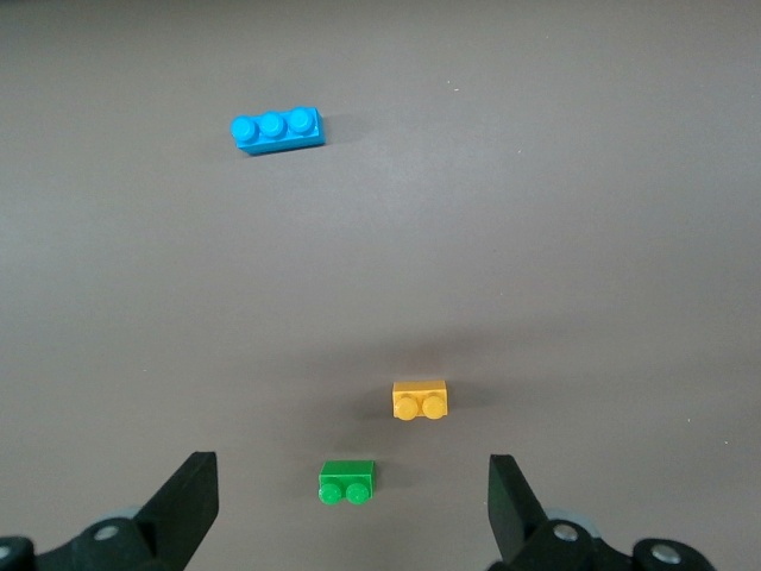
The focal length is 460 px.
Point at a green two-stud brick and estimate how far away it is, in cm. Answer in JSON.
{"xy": [347, 482], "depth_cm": 53.8}
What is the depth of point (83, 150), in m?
0.550
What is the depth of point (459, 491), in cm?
58.6
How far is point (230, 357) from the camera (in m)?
0.576
